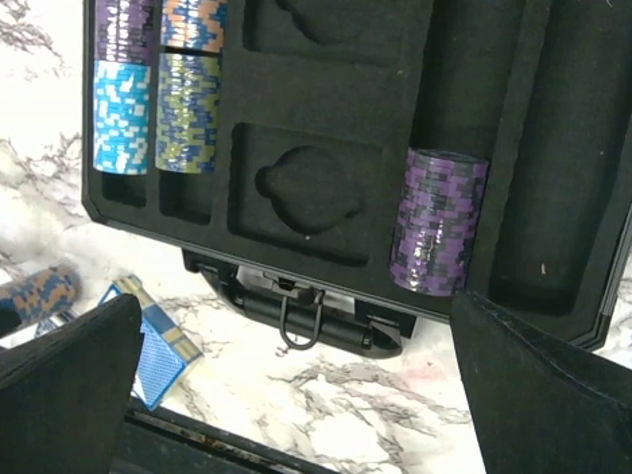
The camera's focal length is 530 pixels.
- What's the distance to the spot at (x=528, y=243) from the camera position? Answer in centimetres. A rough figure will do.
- The depth is 27 centimetres.
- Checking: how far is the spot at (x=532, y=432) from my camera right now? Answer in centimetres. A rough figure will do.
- Maybe 9 centimetres.
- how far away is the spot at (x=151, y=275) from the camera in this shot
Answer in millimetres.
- Around 427 millimetres.
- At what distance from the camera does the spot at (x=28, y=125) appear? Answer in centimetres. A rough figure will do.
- It's about 45 centimetres away.
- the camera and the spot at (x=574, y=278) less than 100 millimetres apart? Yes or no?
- No.
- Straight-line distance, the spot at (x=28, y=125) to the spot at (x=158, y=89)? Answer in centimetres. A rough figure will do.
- ~20 centimetres
